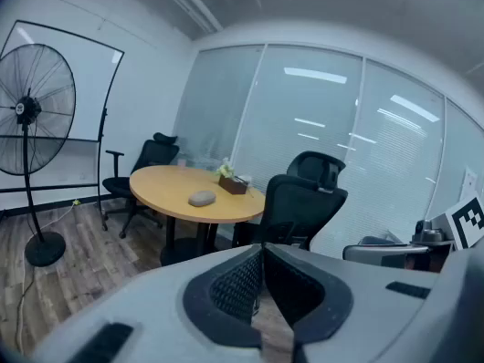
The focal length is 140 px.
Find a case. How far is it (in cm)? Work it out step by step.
Location: (202, 200)
Opposite edges: (188, 198), (215, 198)
Size in the image = 215 - 188 = 27 px
Physical size ≈ 13.4 cm
Depth = focal length · physical size / size in the image = 140 · 13.4 / 27 = 69.5 cm
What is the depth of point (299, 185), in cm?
62.7
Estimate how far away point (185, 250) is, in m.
1.097
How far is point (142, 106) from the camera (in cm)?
130.3
